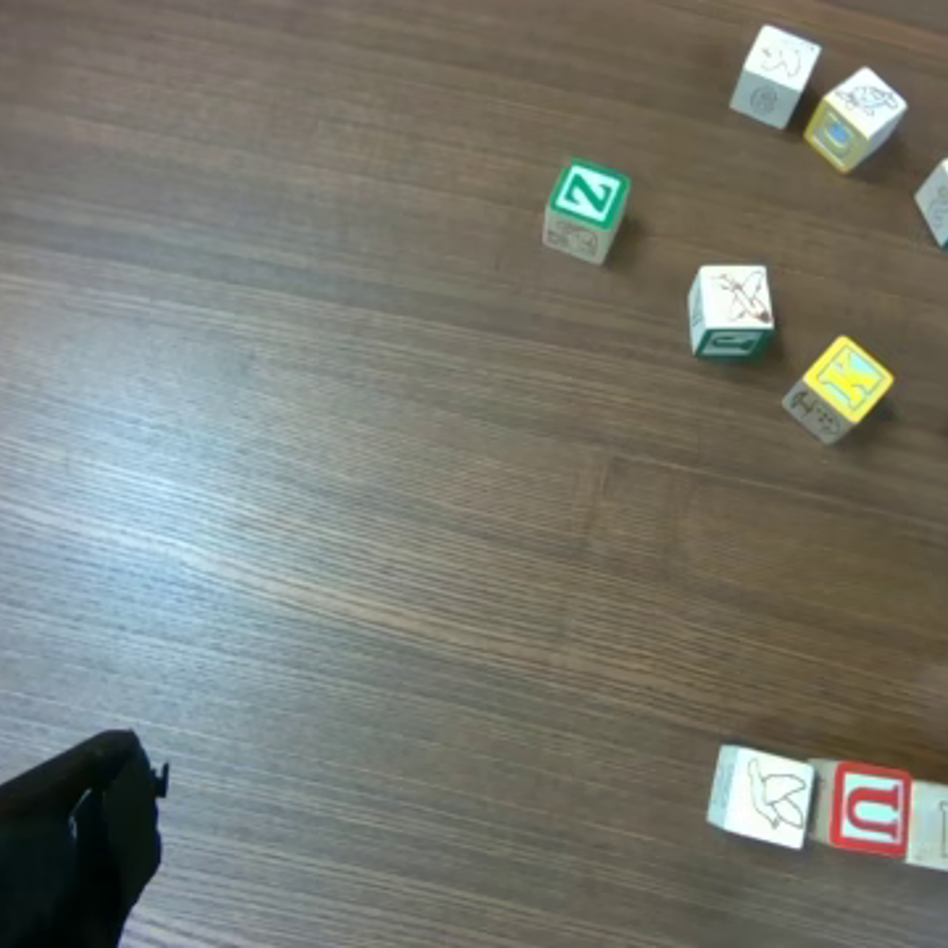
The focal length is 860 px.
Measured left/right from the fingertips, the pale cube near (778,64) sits 98 mm to the right.
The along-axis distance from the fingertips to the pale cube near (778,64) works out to 382 mm.
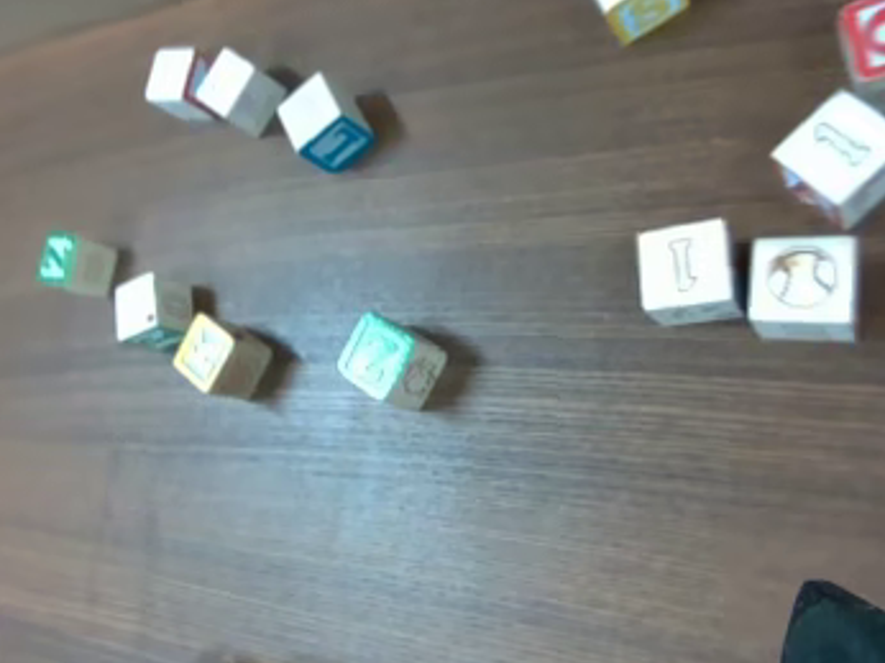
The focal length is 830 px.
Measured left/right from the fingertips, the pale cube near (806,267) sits 136 mm to the right.
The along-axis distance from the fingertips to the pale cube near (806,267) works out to 181 mm.
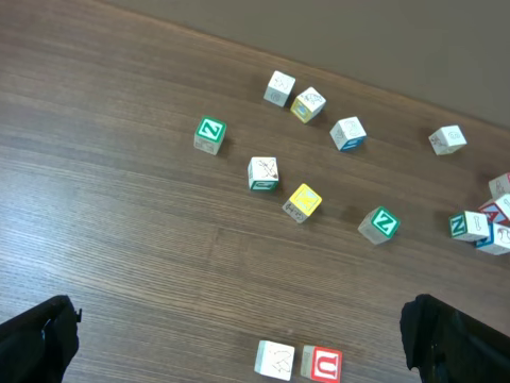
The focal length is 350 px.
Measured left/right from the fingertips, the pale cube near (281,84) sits 48 mm to the right.
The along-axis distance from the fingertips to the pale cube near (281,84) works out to 403 mm.
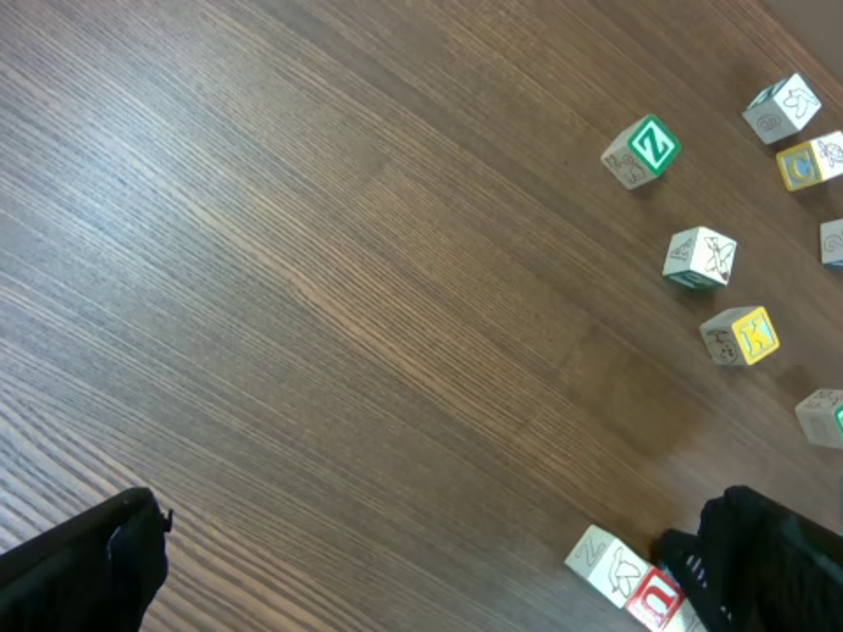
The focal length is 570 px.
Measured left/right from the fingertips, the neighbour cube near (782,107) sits 232 mm to the right.
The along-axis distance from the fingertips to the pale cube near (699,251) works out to 269 mm.
